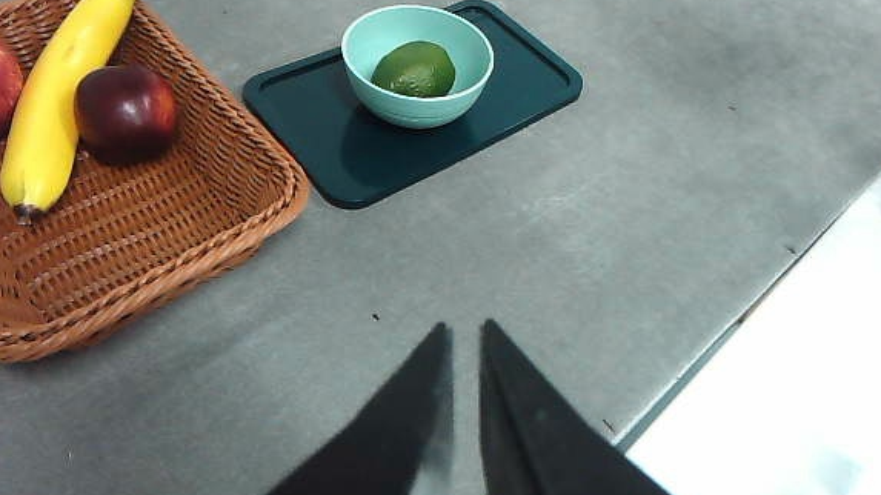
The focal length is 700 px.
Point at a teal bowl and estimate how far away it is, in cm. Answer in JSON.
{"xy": [385, 28], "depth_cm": 57.8}
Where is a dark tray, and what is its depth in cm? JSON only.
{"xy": [357, 157], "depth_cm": 53.9}
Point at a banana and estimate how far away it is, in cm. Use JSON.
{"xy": [40, 151], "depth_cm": 44.8}
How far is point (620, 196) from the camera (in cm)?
55.3
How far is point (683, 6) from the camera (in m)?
0.754
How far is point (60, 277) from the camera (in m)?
0.432
